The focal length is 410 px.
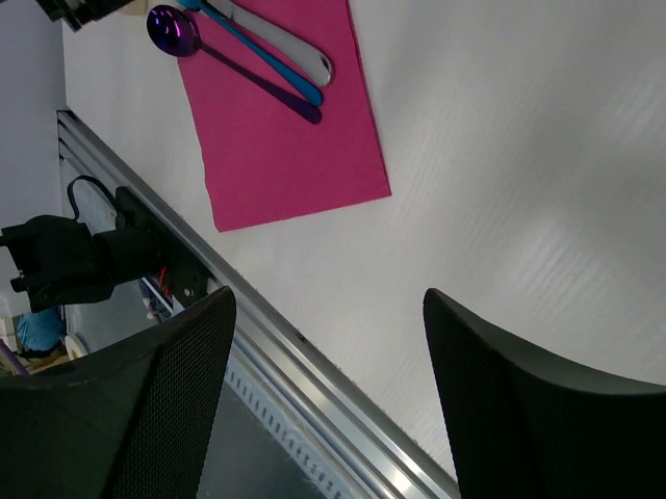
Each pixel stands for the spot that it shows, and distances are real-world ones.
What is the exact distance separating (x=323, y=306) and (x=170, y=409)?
24.5 centimetres

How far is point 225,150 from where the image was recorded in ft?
1.209

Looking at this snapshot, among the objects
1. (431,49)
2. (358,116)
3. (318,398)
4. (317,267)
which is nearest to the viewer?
(431,49)

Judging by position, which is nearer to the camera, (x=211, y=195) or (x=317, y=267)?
(x=317, y=267)

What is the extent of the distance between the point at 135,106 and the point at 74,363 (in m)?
0.456

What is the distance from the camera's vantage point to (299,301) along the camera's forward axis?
0.355 meters

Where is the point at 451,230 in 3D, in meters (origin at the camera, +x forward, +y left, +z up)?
(0.246, -0.071, 0.011)

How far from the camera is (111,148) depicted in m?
0.529

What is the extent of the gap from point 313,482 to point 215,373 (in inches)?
13.47

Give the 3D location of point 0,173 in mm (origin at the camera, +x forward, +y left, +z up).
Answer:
(613, 507, 116)

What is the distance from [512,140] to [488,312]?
0.100 meters

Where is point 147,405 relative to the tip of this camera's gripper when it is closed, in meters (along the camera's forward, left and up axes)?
(-0.067, 0.035, -0.014)

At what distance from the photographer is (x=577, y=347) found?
0.707 ft

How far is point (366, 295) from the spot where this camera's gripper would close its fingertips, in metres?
0.157

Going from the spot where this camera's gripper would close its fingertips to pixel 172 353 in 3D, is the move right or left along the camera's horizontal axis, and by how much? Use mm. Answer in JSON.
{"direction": "left", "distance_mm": 35}

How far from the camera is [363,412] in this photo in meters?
0.336

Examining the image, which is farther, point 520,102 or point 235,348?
point 235,348

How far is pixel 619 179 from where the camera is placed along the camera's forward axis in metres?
0.185

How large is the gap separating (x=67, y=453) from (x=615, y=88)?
0.742 feet

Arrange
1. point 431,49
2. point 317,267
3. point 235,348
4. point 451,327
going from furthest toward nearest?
point 235,348
point 317,267
point 431,49
point 451,327

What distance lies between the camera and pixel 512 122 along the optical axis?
0.685 ft

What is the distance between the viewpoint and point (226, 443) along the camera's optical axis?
1.687 ft

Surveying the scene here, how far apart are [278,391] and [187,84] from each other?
30.9cm

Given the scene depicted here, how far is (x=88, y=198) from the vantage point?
0.608m

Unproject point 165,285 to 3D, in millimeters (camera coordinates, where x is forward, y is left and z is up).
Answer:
(488, 202, -44)

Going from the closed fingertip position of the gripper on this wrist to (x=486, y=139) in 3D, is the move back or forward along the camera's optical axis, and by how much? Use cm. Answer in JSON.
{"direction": "forward", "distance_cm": 7.0}
